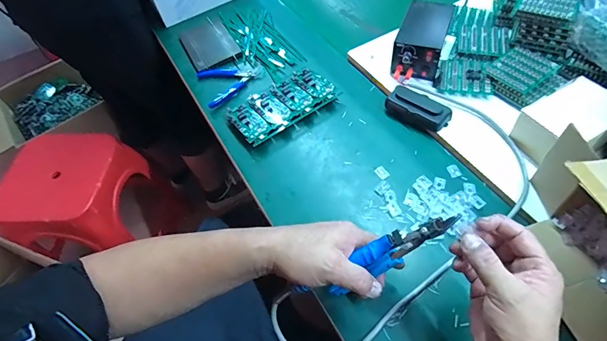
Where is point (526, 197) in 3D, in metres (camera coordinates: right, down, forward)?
(0.310, 0.037, 0.505)

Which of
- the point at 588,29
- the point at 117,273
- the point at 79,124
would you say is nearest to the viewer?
the point at 117,273

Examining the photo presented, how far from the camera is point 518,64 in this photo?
61.4 cm

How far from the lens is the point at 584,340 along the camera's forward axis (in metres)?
0.407

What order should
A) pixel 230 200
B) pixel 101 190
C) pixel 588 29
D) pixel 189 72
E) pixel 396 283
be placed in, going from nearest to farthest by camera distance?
pixel 396 283, pixel 588 29, pixel 189 72, pixel 101 190, pixel 230 200

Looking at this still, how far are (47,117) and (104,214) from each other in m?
0.542

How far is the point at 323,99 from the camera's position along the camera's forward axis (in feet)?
2.147

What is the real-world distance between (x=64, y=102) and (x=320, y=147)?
1.160 meters

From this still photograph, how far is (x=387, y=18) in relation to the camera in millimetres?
891

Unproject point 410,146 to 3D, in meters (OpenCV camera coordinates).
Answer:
(0.176, -0.040, 0.595)

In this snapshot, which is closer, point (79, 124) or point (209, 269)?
point (209, 269)

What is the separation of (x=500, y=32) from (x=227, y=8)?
61.1 centimetres

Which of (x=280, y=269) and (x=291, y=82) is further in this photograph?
(x=291, y=82)

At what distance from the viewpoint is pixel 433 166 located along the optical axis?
1.859 feet

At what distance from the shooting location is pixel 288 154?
0.618 m

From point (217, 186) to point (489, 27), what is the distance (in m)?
0.978

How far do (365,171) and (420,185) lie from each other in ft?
0.287

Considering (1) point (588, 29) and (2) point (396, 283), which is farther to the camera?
(1) point (588, 29)

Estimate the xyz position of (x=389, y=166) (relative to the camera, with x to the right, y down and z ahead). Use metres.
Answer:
(0.136, -0.006, 0.576)

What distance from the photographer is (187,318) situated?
57.7cm

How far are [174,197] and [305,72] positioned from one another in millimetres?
949

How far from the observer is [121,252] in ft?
1.336

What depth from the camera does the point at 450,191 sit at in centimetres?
53.6
